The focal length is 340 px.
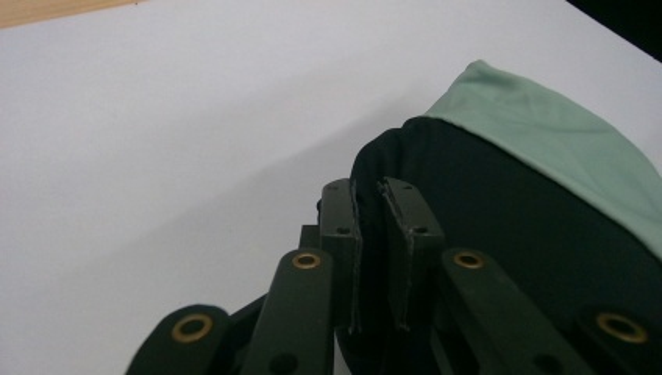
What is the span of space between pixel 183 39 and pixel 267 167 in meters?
0.121

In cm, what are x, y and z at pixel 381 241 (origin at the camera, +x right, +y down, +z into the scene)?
(1.4, 1.6, 9.8)

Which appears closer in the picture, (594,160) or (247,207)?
(247,207)

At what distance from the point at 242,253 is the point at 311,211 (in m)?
0.041

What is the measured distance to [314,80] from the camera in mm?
234

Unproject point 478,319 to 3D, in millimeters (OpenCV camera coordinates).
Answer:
(24, 22, 56)

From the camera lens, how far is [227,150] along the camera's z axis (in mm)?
192

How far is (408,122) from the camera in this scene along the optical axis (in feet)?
0.732

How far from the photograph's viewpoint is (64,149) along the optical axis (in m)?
0.175

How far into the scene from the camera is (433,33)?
0.951 ft

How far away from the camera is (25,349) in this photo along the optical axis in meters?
0.130

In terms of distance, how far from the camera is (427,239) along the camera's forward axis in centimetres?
7.7

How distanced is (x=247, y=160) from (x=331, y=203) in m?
0.108

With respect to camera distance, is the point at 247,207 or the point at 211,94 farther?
the point at 211,94

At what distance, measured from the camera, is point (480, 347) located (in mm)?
54

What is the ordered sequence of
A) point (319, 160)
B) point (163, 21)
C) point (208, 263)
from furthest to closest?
point (163, 21) > point (319, 160) > point (208, 263)

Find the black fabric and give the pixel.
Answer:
(498, 227)

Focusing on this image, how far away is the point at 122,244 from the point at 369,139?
0.477ft
